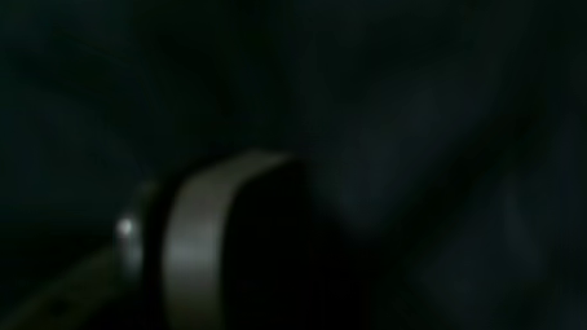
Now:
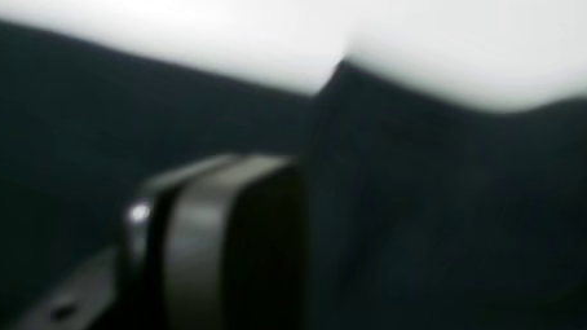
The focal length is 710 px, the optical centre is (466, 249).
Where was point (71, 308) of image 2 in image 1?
on the gripper
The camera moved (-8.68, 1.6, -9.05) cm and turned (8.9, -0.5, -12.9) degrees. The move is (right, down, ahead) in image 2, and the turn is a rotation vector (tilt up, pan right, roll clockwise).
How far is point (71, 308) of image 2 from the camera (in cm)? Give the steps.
Match in image 1: it moves with the camera, so can't triangulate
Depth by eye ≈ 7.7 cm
